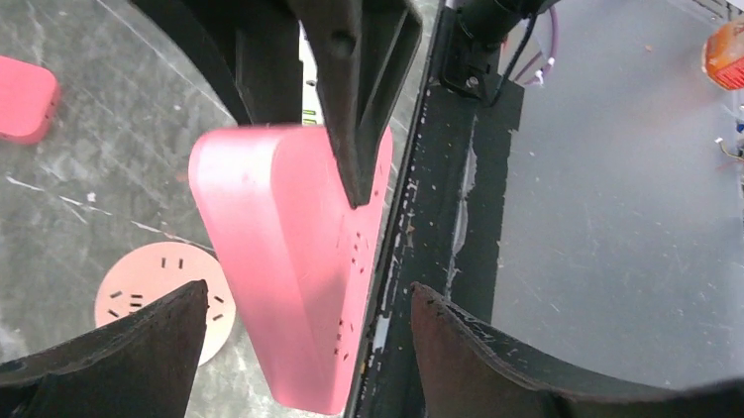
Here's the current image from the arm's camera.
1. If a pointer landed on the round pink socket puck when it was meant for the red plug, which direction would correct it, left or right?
Left
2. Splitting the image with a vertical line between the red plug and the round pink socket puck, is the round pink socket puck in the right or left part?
Right
